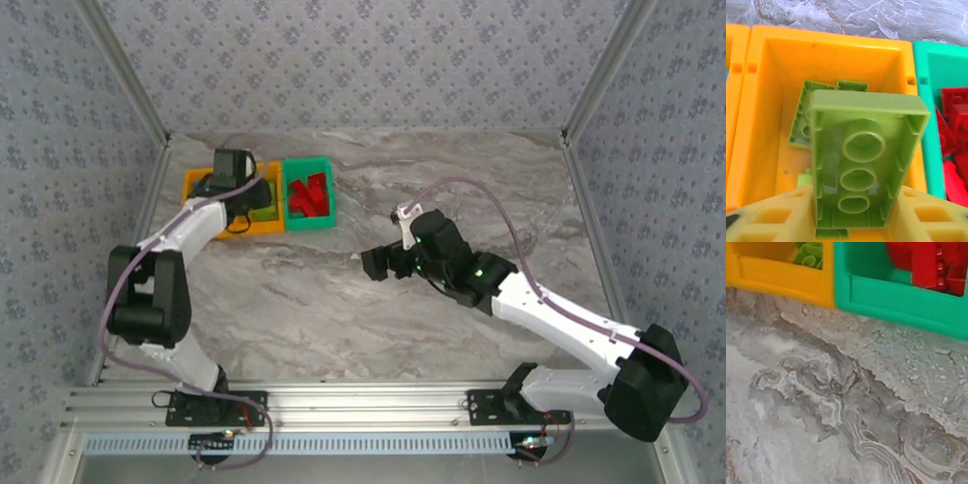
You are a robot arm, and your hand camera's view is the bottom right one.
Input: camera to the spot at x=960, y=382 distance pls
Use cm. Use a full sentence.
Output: In this image, the depth of the spot at x=960, y=382 is roughly 33.4 cm.
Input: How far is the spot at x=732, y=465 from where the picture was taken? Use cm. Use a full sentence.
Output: Looking through the camera, the spot at x=732, y=465 is about 38.0 cm away.
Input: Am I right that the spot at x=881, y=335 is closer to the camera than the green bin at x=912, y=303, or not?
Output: No.
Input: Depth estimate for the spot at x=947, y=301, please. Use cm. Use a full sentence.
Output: The spot at x=947, y=301 appears at a camera distance of 31.3 cm.
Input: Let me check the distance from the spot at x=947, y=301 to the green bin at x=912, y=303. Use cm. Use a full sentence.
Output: In the real scene, the spot at x=947, y=301 and the green bin at x=912, y=303 are separated by 2.8 cm, point to point.
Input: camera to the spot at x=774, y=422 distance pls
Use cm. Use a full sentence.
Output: The spot at x=774, y=422 lies at roughly 38.6 cm from the camera.
